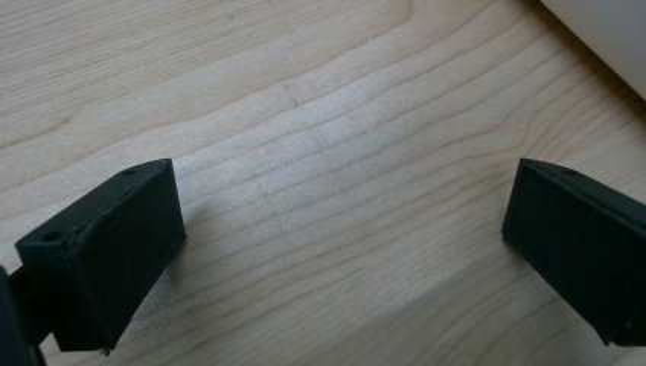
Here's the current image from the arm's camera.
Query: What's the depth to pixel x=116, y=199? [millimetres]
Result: 64
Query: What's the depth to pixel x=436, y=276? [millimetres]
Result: 92
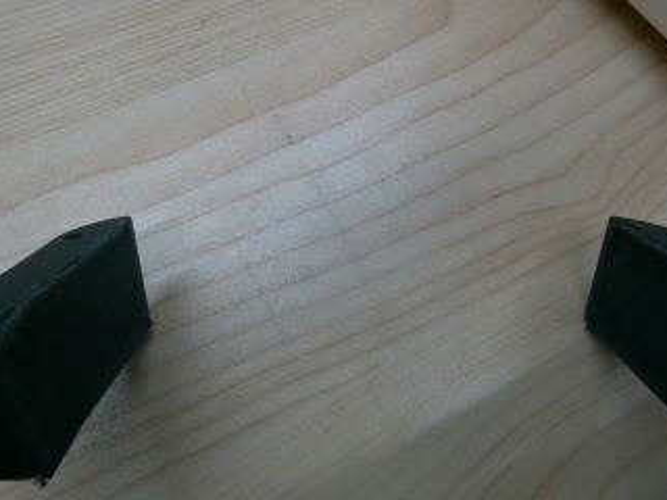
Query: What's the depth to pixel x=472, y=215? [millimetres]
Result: 105
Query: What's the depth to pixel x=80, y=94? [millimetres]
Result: 117
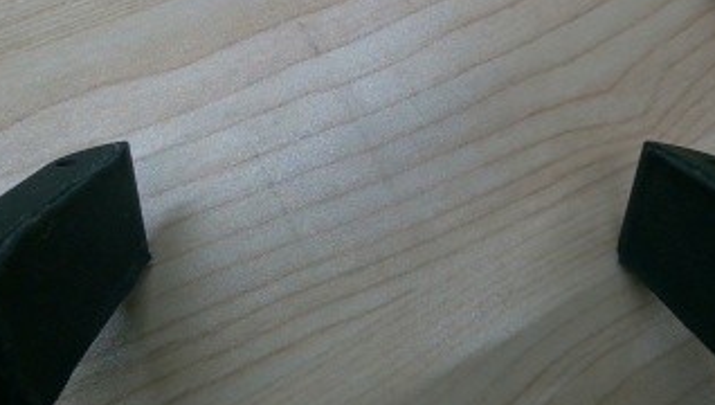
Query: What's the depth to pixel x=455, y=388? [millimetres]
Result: 89
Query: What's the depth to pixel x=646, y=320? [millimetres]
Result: 94
